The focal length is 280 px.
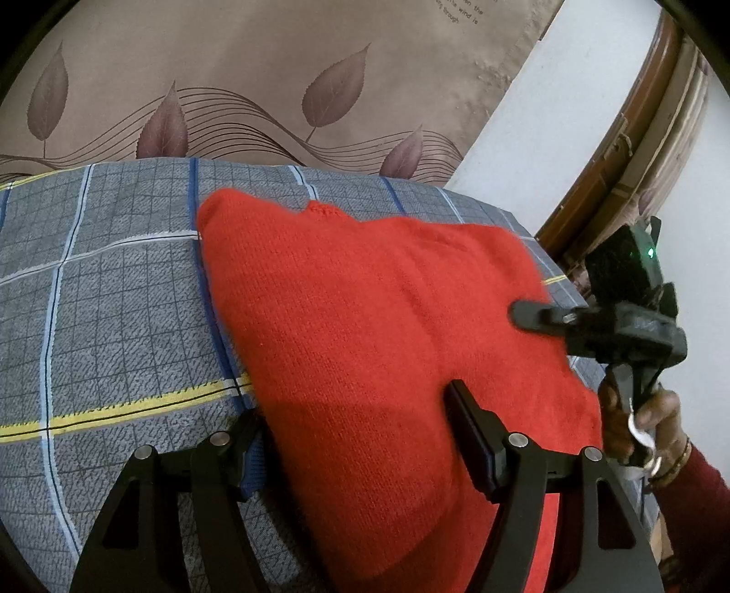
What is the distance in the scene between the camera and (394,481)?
2.72 inches

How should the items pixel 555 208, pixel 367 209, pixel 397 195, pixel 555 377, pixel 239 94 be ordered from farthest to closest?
pixel 555 208
pixel 397 195
pixel 367 209
pixel 239 94
pixel 555 377

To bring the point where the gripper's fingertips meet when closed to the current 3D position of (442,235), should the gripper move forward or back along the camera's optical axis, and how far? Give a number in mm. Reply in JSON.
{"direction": "forward", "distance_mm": 44}

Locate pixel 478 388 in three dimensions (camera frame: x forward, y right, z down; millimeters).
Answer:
(117, 51, 37)

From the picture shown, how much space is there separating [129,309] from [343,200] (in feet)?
0.654

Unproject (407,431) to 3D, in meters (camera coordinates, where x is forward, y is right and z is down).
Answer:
(0.080, 0.013, 0.038)

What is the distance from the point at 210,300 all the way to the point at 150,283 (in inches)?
1.54

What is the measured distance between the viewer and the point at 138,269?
121 mm

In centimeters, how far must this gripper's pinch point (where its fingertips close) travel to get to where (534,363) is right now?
9.7

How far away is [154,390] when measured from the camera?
3.59 inches

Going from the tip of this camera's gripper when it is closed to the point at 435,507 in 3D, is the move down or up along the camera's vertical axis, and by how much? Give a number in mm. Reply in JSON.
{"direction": "down", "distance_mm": 29}

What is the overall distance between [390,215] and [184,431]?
0.254m

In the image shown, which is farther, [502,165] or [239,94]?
[502,165]

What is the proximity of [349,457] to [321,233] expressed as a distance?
0.292ft

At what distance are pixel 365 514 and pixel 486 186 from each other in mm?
513

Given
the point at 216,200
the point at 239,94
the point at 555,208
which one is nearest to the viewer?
the point at 216,200

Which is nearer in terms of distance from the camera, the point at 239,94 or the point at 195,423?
the point at 195,423

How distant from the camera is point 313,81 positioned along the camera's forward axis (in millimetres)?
186

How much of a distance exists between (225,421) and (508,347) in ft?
0.469

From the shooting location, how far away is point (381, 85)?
0.700 feet

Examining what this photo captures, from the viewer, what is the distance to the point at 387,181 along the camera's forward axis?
30.3cm

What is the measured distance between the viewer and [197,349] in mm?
113

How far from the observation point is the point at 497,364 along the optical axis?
129mm

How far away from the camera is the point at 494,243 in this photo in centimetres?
17.6

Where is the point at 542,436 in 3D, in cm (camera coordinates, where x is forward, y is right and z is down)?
(11.5, 9.3, 6.9)

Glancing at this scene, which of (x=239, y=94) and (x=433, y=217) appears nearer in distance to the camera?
(x=239, y=94)

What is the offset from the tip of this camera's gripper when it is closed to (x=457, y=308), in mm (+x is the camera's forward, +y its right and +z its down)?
(7, 47, -34)
